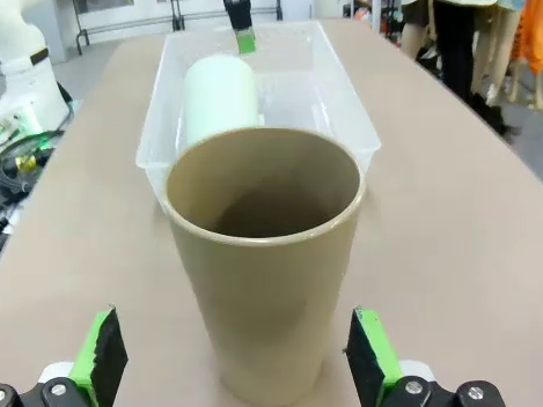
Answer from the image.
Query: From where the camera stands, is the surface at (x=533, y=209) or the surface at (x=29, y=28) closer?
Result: The surface at (x=533, y=209).
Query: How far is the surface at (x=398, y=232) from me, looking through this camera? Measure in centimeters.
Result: Roughly 37.3 cm.
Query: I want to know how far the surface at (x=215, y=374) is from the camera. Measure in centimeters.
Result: Roughly 26.9 cm.
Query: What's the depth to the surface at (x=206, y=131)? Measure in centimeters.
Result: Roughly 38.3 cm.
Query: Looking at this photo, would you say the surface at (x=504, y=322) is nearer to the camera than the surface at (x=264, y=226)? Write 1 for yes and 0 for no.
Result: 0
